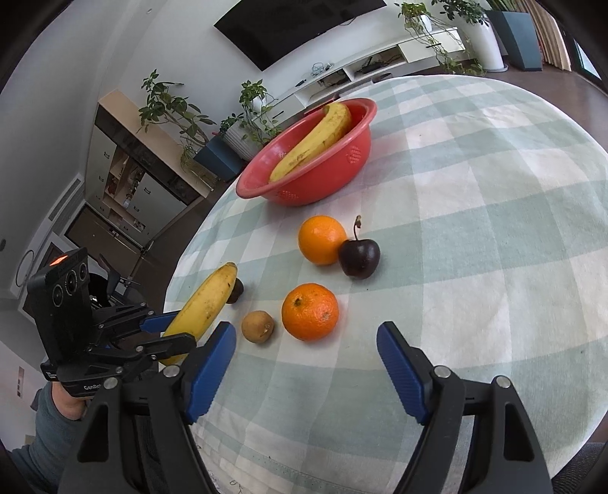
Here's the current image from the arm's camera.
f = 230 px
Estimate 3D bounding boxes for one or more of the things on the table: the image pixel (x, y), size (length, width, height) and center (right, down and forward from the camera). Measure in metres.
- orange fruit: [310, 312]; [0.035, 0.029, 0.029]; [0.007, 0.045, 0.147] m
- dark cherry: [359, 259]; [0.064, 0.027, 0.021]; [0.044, -0.007, 0.169] m

